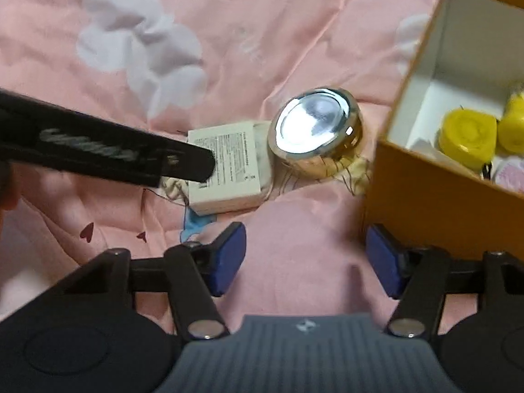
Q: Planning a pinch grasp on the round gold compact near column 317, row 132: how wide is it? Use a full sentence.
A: From the image, the width of the round gold compact near column 317, row 132 is estimated at 7.1 cm.
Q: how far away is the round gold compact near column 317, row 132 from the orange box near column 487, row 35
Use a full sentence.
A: From the orange box near column 487, row 35 to the round gold compact near column 317, row 132 it is 19.1 cm.
